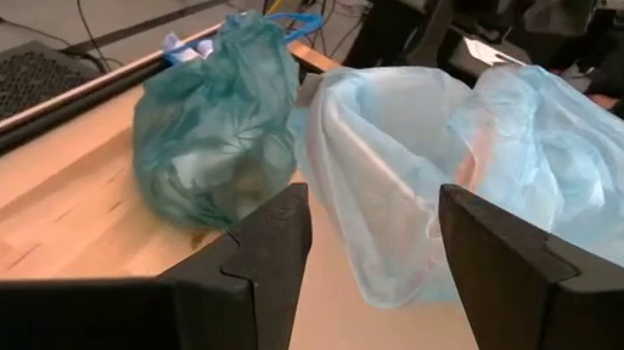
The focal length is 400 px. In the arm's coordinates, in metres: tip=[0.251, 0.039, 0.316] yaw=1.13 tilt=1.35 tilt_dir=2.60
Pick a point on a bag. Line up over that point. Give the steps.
Bag: pixel (212, 137)
Where the gripper would land: below the image
Gap right in the image ~ -0.068 m
Gap up in the image ~ 0.235 m
Image right, in the arm's axes = (cos(yaw), sin(yaw)) = (cos(1.13), sin(1.13)) = (0.427, 0.904)
Image up, in the arm's axes = (-sin(yaw), cos(yaw)) = (-0.904, 0.427)
Move = gap right * image right + gap up * image up = -0.068 * (0.427, 0.904) + 0.235 * (-0.904, 0.427) = (-0.241, 0.039) m
Target = tip + move = (0.251, 0.039) + (-0.241, 0.039) = (0.010, 0.078) m
Distance to move = sqrt((-0.241)**2 + 0.039**2) = 0.244 m
Lined up before the move (within 0.02 m)? 0.244 >= 0.02, so no
